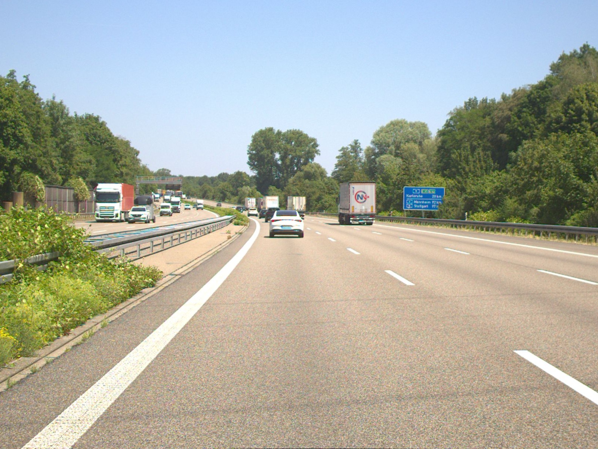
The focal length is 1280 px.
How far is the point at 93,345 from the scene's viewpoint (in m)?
13.9

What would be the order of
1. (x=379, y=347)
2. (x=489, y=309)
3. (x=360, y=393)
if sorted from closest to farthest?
1. (x=360, y=393)
2. (x=379, y=347)
3. (x=489, y=309)

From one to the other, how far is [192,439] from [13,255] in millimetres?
10440

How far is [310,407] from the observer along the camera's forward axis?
9.73 meters

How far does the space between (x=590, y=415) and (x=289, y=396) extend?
95.3 inches

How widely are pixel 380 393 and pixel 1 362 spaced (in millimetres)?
3522

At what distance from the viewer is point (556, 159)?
246 feet

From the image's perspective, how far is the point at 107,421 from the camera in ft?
30.0

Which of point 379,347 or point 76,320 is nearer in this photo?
point 379,347

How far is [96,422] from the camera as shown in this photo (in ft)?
29.9

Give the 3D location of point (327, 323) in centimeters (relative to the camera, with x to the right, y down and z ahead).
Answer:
(38, 130, 1687)

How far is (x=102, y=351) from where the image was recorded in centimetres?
1348

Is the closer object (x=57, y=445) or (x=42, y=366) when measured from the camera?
(x=57, y=445)

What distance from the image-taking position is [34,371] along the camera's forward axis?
1214 centimetres

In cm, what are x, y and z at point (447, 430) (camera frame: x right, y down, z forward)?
(102, 141, 884)

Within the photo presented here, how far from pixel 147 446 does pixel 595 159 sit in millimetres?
68803

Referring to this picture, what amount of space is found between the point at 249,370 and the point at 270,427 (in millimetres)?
3031

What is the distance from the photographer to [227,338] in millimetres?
14817

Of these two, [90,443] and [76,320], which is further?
[76,320]

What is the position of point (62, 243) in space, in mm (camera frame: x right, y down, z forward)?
(-3899, 309, 21175)

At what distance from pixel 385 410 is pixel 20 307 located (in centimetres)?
598

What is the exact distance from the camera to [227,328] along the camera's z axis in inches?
630

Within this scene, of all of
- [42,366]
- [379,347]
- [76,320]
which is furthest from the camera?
[76,320]
